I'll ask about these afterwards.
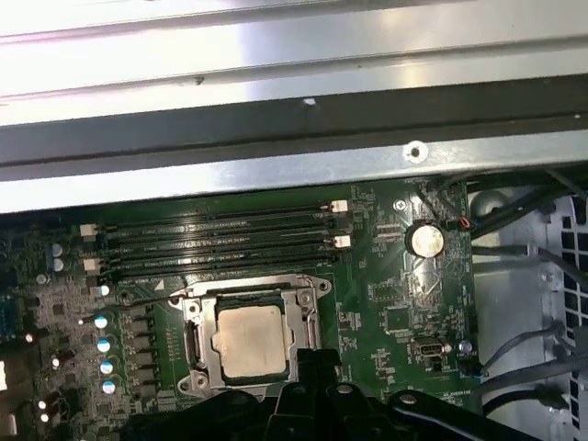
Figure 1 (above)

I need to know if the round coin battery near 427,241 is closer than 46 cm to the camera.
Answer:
yes
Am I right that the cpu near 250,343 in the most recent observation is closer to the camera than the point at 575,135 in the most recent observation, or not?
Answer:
no
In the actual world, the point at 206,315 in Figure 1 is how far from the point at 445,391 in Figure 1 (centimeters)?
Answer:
16.4 cm
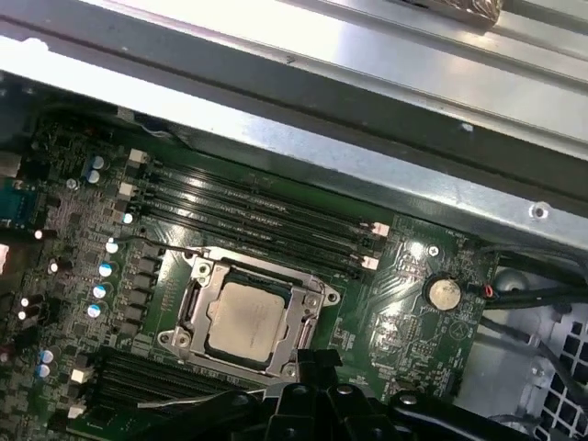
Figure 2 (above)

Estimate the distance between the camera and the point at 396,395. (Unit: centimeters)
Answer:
11.1 cm
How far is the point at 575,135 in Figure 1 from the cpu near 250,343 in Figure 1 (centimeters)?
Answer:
19.5 cm
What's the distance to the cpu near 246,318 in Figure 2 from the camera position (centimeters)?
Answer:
22.6 cm
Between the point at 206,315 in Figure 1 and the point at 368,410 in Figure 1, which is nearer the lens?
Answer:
the point at 368,410 in Figure 1
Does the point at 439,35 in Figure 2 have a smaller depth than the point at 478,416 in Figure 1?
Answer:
no
